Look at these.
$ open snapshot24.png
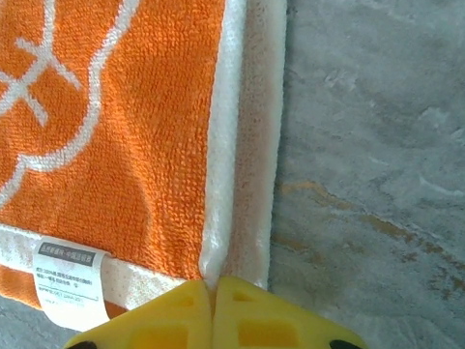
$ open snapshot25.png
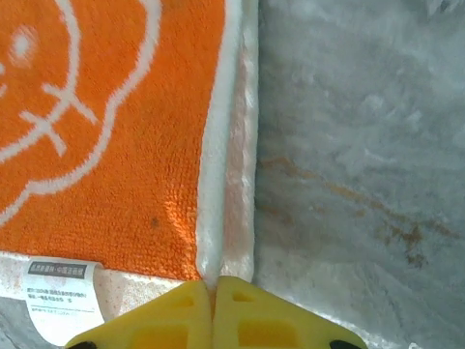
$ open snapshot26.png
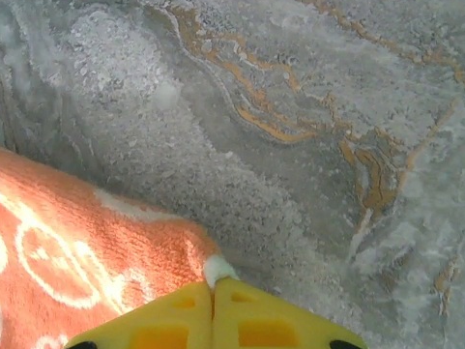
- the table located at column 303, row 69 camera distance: 151 mm
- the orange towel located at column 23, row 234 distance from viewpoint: 168 mm
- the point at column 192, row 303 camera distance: 81 mm
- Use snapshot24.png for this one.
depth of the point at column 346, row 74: 94 mm
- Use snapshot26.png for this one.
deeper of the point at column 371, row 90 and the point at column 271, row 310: the point at column 371, row 90
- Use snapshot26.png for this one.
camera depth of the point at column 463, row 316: 138 mm
